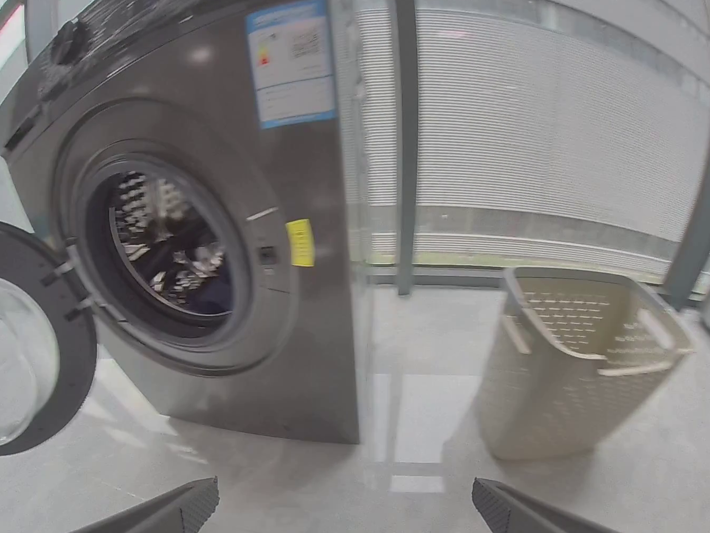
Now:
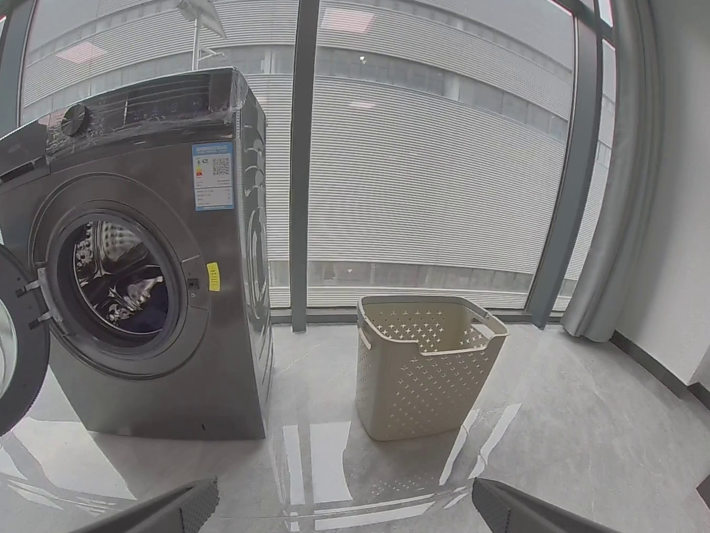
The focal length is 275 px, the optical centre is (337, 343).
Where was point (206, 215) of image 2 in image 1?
[282, 137]
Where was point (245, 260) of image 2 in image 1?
[349, 206]
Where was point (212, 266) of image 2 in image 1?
[299, 225]
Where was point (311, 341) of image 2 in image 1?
[419, 309]
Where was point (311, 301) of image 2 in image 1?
[418, 258]
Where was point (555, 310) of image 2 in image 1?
[695, 293]
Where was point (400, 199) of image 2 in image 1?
[535, 134]
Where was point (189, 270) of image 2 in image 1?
[260, 233]
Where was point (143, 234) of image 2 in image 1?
[187, 184]
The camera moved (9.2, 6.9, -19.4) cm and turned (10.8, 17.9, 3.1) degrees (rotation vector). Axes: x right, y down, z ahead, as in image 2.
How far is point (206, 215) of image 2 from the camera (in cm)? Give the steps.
In image 1: (282, 137)
Lens distortion: too large to triangulate
Depth ≈ 41.7 cm
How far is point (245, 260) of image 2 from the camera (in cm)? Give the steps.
In image 1: (349, 206)
Lens distortion: too large to triangulate
Depth ≈ 48.3 cm
